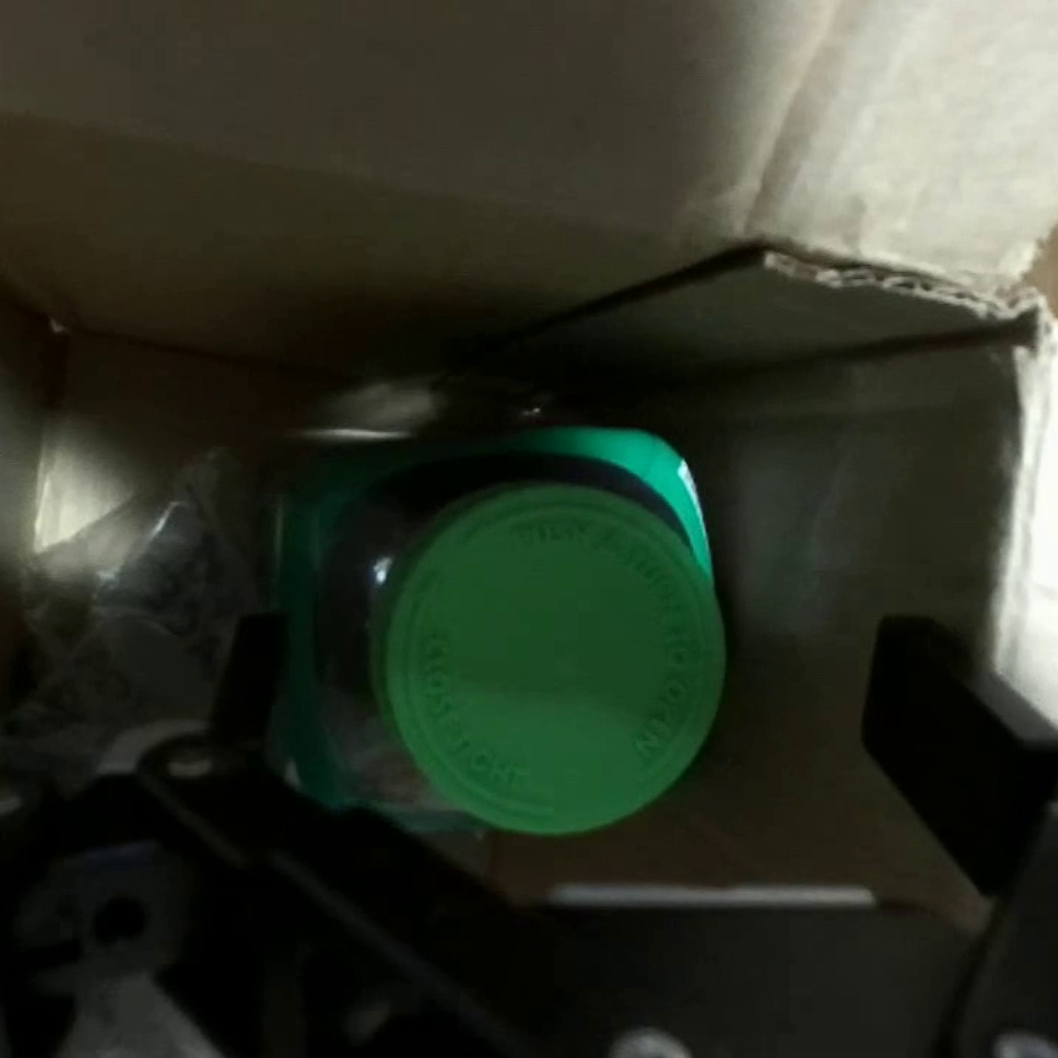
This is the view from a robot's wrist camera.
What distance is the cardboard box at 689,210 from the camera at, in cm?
I'd estimate 13.0cm.
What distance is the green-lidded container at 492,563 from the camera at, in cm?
I'd estimate 17.1cm.
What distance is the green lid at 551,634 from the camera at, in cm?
I'd estimate 17.2cm.
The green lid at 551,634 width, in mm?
I'd say 56mm.
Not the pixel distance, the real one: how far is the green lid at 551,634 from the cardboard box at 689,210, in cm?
approx 7.0cm
